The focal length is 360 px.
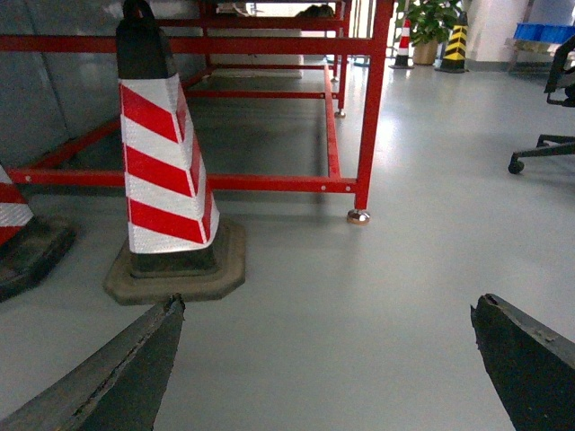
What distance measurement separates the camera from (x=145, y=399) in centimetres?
8.4

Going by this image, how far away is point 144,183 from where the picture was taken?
0.847 meters

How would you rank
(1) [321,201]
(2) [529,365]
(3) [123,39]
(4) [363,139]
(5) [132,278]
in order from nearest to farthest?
(2) [529,365], (3) [123,39], (5) [132,278], (4) [363,139], (1) [321,201]

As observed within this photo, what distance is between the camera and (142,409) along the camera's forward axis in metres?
0.083

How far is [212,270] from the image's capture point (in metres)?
0.962

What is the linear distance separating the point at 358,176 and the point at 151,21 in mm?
715

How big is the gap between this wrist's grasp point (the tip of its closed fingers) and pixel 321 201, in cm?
128.6

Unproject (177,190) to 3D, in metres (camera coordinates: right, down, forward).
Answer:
(-0.279, -0.078, 0.864)

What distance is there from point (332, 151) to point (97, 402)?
1.425m

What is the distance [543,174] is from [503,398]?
190.3 cm

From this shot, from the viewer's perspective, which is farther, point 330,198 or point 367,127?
point 330,198

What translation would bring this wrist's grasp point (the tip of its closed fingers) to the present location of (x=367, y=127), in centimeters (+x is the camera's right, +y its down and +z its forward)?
(21.2, -31.0, 97.0)

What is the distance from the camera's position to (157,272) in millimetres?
942

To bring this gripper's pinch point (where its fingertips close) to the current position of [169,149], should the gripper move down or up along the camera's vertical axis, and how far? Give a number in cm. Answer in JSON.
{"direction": "up", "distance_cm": 19.2}

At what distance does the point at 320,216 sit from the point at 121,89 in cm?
74.6

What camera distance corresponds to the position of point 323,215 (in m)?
1.283

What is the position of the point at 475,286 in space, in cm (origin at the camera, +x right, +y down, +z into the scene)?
(49.2, 17.2, 96.8)

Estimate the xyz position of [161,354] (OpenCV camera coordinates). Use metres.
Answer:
(-0.033, 0.033, 0.090)

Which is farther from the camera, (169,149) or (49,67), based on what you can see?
(49,67)

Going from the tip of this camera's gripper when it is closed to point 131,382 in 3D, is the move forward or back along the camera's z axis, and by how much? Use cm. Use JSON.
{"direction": "back", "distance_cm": 2.3}

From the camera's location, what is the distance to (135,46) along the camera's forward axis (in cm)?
73.3

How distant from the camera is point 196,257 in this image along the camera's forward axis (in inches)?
37.03

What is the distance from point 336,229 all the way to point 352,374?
556 mm

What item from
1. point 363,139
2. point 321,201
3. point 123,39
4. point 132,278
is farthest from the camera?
point 321,201

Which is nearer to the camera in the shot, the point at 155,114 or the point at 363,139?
the point at 155,114

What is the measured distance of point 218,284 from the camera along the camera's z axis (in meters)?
0.930

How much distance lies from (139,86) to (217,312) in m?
0.544
